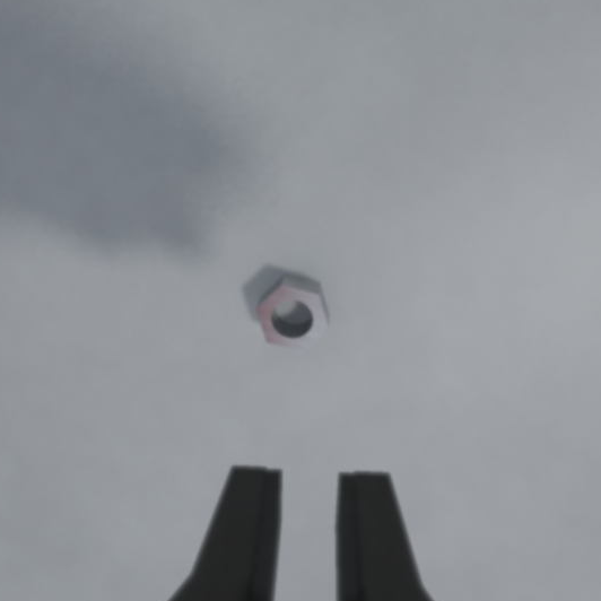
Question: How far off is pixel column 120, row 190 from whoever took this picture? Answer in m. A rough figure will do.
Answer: 0.15

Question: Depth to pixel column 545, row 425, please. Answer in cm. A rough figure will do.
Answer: 17

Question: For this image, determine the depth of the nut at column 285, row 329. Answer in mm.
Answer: 157

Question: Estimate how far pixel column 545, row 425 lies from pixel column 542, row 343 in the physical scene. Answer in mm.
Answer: 25

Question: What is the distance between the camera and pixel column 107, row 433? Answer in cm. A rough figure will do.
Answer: 18

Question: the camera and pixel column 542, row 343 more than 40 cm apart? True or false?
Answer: False.

